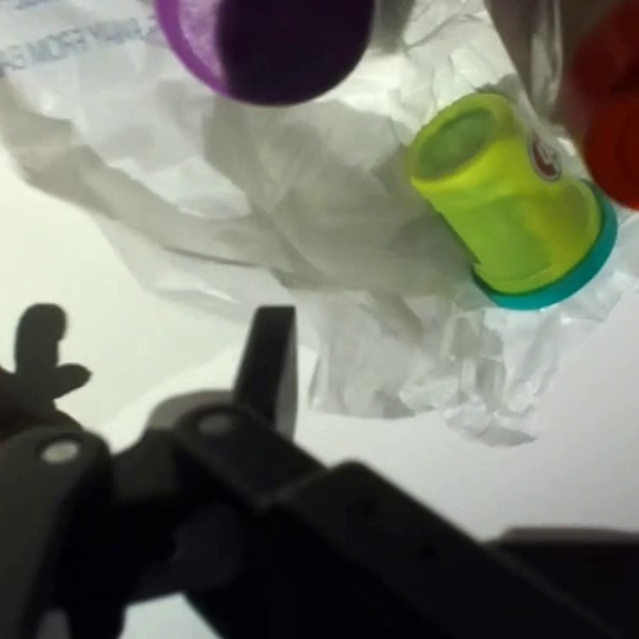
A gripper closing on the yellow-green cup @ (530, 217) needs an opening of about 1.6 in.
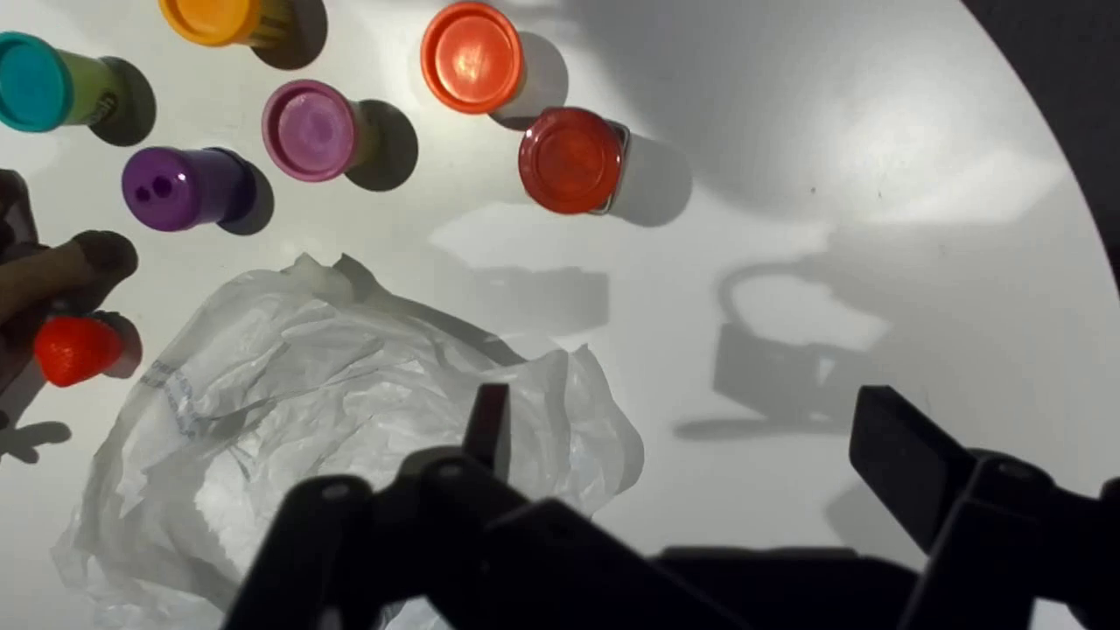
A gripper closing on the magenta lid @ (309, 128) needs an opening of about 2.0 in.
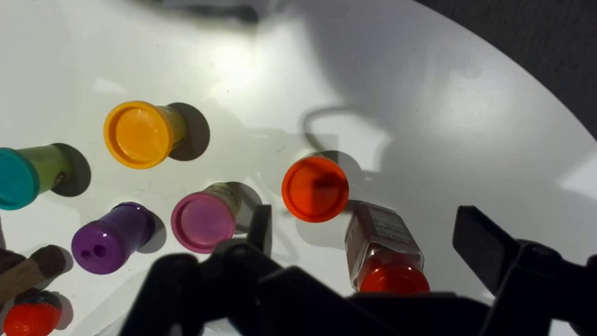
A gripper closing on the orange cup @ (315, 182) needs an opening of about 2.0 in.
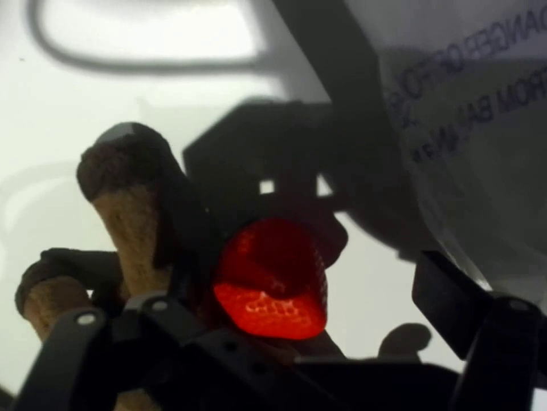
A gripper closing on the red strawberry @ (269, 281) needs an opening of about 1.6 in.
